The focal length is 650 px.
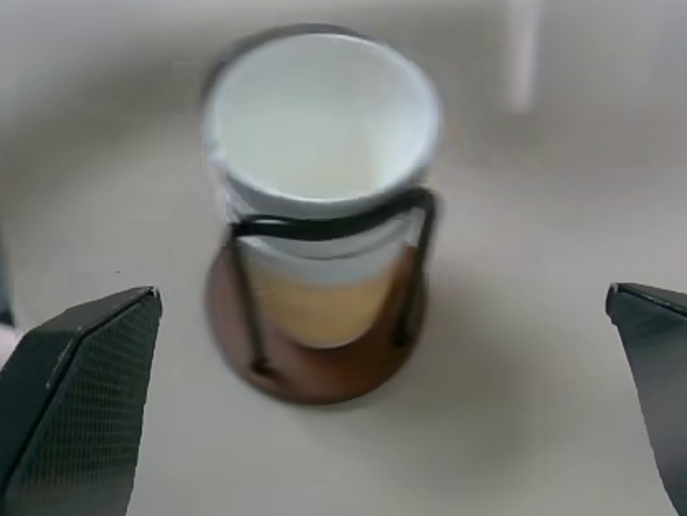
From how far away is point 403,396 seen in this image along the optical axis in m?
0.280

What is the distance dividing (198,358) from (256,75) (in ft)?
0.438

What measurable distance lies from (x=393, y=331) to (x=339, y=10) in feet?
0.752

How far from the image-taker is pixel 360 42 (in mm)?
213

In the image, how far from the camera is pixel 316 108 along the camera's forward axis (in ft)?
0.676

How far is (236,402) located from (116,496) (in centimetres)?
19.7

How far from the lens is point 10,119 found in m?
0.366

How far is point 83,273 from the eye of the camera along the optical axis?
1.022 ft

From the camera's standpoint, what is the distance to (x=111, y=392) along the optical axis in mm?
81

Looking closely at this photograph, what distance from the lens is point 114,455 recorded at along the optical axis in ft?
0.267

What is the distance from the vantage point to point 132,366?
0.091 metres

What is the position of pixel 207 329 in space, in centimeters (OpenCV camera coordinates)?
(-6.1, 3.2, 29.4)

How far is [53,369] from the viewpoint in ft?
0.226

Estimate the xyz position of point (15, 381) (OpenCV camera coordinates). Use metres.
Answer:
(-0.034, 0.013, 0.067)

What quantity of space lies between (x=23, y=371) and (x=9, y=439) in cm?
1.0

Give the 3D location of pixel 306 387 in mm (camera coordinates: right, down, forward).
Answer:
(-16, 55, 278)
